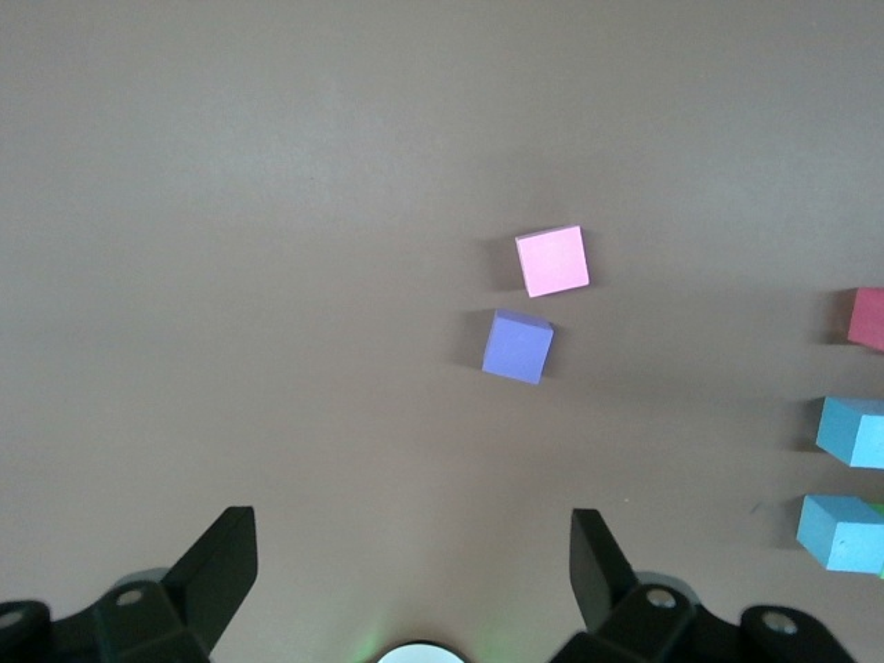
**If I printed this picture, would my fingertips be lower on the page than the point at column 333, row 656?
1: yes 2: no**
2

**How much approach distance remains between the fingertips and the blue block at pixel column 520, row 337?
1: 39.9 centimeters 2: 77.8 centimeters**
1

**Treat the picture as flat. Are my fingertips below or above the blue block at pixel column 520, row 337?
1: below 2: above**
1

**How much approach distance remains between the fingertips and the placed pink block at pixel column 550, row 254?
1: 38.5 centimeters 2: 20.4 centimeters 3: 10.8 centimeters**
1

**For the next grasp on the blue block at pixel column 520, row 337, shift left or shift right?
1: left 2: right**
2

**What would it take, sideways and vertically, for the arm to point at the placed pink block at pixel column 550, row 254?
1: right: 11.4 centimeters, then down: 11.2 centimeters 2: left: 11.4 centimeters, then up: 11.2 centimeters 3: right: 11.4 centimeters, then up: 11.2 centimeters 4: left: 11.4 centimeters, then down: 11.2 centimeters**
3

